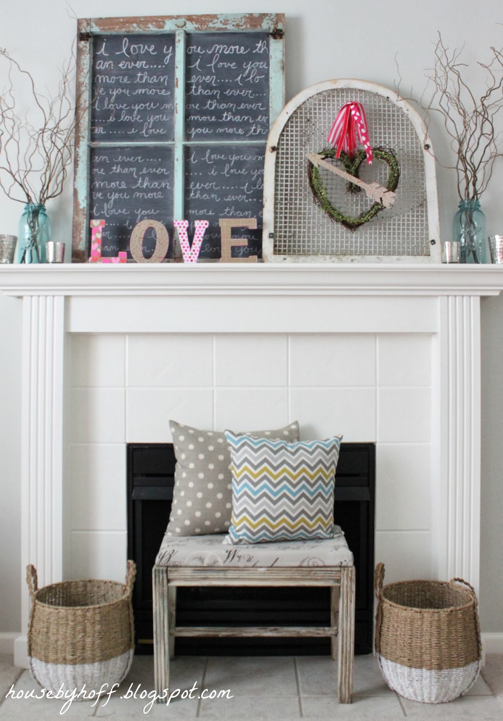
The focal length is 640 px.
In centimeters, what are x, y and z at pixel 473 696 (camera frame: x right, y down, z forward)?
(68, 103, 197)

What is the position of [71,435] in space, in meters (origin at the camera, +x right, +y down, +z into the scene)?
(-0.63, 0.26, 2.24)

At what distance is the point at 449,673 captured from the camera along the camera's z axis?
6.23ft

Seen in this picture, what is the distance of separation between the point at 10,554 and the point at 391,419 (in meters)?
1.43

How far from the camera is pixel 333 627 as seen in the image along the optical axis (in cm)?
200

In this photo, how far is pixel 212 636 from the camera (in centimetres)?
206

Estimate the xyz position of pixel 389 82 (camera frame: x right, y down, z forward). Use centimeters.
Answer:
(48, -97, 226)

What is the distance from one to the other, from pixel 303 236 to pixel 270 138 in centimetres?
35

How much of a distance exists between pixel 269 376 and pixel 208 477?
41 cm

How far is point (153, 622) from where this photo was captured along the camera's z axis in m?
2.01

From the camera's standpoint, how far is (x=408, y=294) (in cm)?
214

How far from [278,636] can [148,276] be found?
1.21 m

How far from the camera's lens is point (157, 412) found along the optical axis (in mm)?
2242

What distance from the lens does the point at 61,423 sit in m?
2.18

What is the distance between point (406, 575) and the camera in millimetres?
2248

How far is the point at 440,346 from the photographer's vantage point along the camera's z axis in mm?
2168

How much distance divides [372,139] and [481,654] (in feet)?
5.64

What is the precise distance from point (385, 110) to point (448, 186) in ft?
1.12
